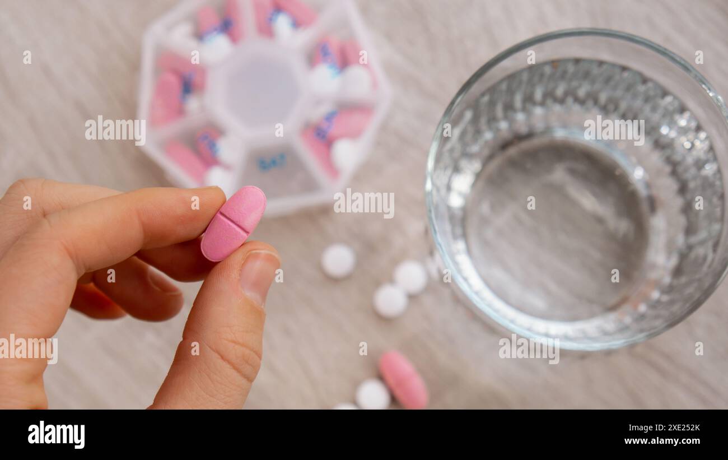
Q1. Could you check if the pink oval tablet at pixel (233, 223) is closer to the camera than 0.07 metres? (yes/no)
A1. no

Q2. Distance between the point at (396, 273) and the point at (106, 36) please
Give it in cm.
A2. 11.0 centimetres

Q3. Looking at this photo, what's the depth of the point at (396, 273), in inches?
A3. 8.0 inches

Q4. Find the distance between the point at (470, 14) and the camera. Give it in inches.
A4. 8.3 inches

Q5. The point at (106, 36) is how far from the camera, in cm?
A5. 21.8 centimetres

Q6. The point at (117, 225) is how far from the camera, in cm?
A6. 14.8 centimetres

